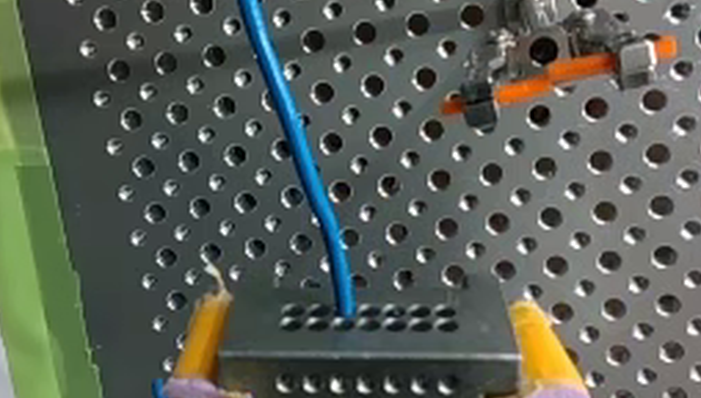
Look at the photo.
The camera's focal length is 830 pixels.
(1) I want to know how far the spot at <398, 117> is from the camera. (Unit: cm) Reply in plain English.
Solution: The camera sees the spot at <398, 117> at a depth of 31.9 centimetres.
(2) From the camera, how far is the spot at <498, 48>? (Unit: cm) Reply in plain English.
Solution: Relative to the camera, the spot at <498, 48> sits at a depth of 17.8 centimetres.
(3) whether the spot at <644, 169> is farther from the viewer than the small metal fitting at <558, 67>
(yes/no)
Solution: Yes.
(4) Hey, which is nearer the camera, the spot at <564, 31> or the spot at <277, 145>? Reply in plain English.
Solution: The nearer to the camera, of the spot at <564, 31> and the spot at <277, 145>, is the spot at <564, 31>.
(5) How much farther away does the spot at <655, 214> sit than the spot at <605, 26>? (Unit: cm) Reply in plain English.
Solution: Along the optical axis, the spot at <655, 214> is offset behind the spot at <605, 26> by 15.0 centimetres.
